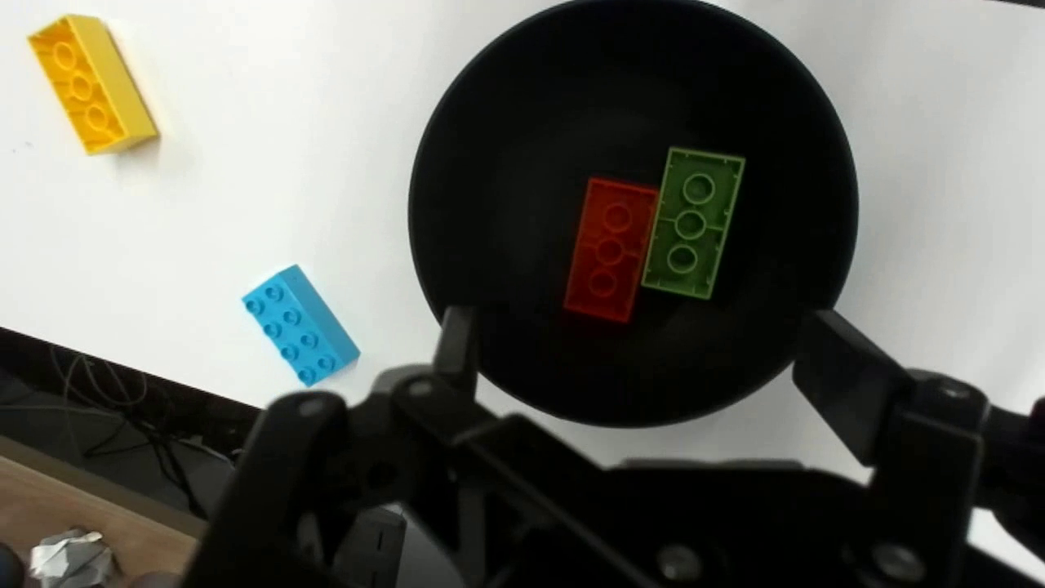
Question: Scanning upward from the bottom edge of the image, which of the green rectangular plastic brick near <702, 174> or the blue brick near <291, 313> do you hit first?
Answer: the blue brick

Question: Would it be wrong to say the green rectangular plastic brick near <702, 174> is in the left half of the picture?
Answer: yes

Question: Is the left half of the image free of the blue brick near <291, 313>?
Answer: no

Question: To pass between the red-orange rectangular plastic brick near <618, 213> and the blue brick near <291, 313> without going around either, which side of the blue brick near <291, 313> should the fingers skim past, left or right?
Answer: right

